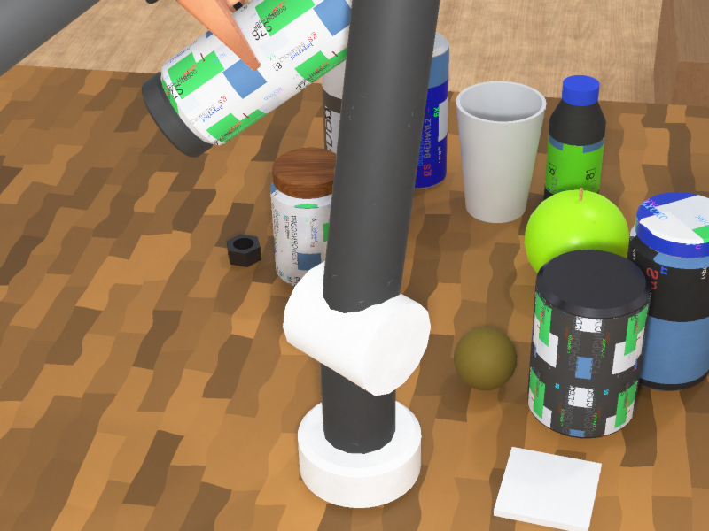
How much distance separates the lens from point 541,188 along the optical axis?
1.13m

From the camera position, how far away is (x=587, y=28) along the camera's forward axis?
3463 millimetres

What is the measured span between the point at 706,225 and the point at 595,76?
2464 mm

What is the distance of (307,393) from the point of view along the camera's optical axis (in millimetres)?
907

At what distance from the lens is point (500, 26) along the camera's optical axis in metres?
3.48

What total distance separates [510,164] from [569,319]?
26.3 centimetres

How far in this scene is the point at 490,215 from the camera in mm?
1078

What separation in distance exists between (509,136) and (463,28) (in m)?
2.52

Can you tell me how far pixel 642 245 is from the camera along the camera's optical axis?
84.9 centimetres

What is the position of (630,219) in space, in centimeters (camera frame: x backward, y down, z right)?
(-108.2, -3.9, 23.4)

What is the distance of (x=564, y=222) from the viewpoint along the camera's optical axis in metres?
0.96

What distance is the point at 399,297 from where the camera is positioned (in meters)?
0.75

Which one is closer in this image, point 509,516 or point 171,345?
point 509,516

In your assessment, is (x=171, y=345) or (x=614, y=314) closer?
(x=614, y=314)

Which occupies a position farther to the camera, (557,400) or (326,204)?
(326,204)

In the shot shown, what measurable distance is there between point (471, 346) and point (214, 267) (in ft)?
0.83

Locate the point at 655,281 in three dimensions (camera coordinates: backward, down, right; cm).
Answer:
(-84.7, 1.1, 20.0)
